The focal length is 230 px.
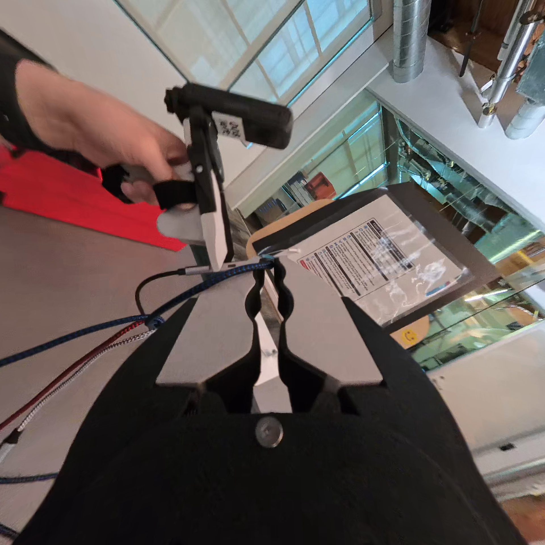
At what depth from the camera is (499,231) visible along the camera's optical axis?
3275 mm

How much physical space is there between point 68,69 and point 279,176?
2490 mm

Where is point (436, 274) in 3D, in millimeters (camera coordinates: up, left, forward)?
(-4, -288, 401)

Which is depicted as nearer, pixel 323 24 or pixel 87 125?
pixel 87 125

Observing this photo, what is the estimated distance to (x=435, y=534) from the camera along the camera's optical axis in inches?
1.48

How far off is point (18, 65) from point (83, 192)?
15.6cm

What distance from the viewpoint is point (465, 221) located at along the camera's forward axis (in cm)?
442.3

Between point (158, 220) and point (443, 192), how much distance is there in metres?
4.757

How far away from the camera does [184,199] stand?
20.2 cm

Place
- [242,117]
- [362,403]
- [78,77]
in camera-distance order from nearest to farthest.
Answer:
[362,403] < [242,117] < [78,77]

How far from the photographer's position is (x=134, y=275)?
386 mm

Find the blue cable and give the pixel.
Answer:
(206, 287)

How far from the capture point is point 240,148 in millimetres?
3234

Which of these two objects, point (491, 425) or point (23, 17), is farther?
point (491, 425)

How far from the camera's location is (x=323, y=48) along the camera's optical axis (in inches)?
108.41

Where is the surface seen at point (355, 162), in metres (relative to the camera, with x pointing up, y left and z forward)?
(2.294, -1.738, 4.770)

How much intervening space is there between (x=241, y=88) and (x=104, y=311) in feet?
10.738

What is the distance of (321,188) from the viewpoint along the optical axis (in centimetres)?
408.0
